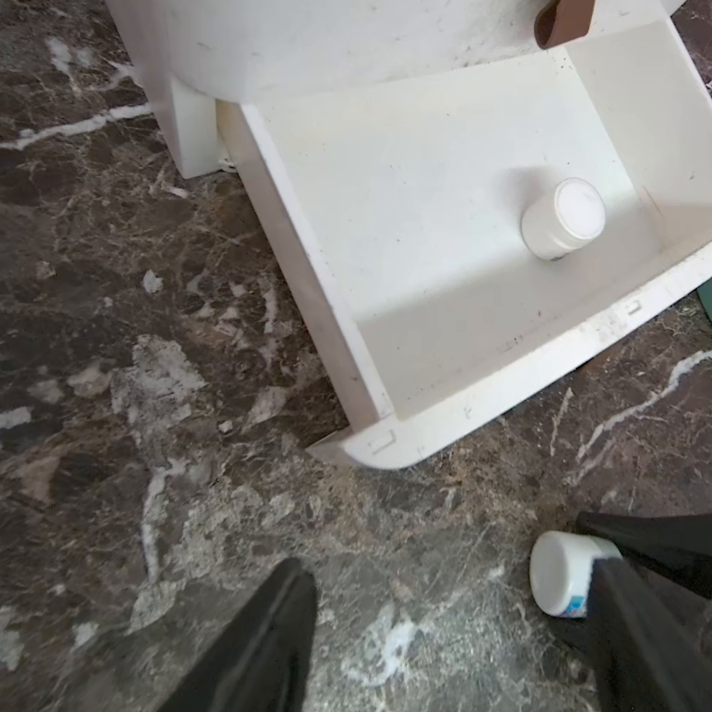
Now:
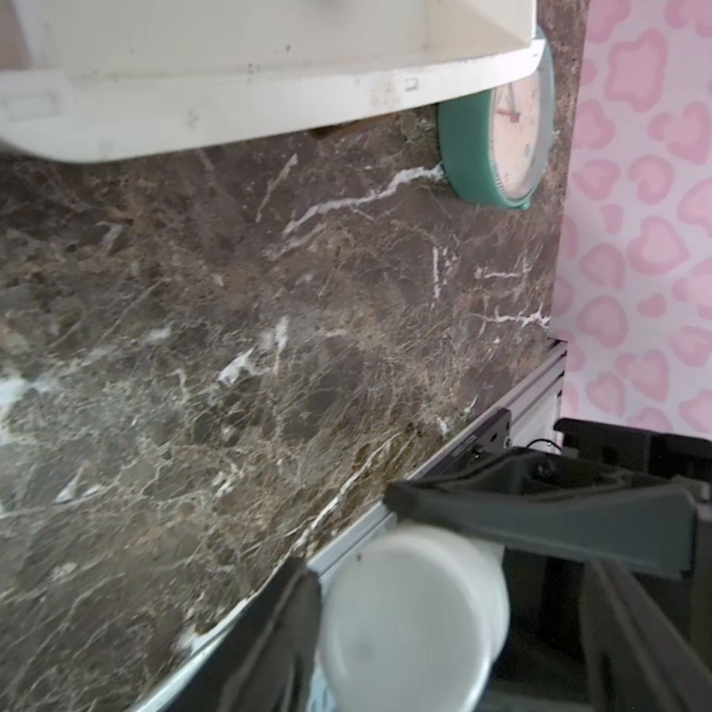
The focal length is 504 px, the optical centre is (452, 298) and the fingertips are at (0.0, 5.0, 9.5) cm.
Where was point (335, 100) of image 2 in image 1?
[568, 352]
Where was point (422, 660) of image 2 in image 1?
out of view
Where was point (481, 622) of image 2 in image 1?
out of view
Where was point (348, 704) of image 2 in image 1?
out of view
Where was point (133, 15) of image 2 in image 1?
[437, 343]
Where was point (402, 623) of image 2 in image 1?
out of view
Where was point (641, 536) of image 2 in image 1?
out of view
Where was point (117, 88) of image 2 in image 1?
[422, 412]
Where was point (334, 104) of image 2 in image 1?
[569, 355]
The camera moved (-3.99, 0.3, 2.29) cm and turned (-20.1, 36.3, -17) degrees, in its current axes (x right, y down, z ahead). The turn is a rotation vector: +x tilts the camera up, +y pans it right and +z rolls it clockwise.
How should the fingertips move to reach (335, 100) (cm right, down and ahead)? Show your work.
Same point in image 1: (568, 352)
Lens distortion: small
With the camera's turn undone = (568, 352) rotated by (20.1, -36.3, 17) degrees = (241, 149)
Parallax in x = 241 − 335 = -94 px
Pixels from centre = 241 − 452 = -211 px
Depth = (focal length × move right − pixels from centre × move ahead) / parallax = (504 × (-3.99) − (-211) × 2.29) / (-94) = (-2010.96 − (-483.19)) / (-94) = -1527.77 / (-94) = 16.3 cm
Right of the camera ≈ -3.8 cm
Down from the camera ≈ -6.0 cm
From the fingertips = (right, down, depth) − fingertips = (-3.8, -6.0, 16.3) − (0.0, 5.0, 9.5) = (-3.8, -11.0, 6.8) cm
Between the fingers? no
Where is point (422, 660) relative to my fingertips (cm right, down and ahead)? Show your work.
Same point in image 1: out of view, so can't triangulate
Estimated depth ≈ 9.4 cm
Right of the camera ≈ -0.6 cm
Down from the camera ≈ 6.4 cm
From the fingertips = (right, down, depth) − fingertips = (-0.6, 6.4, 9.4) − (0.0, 5.0, 9.5) = (-0.6, 1.4, -0.1) cm
Between the fingers? maybe
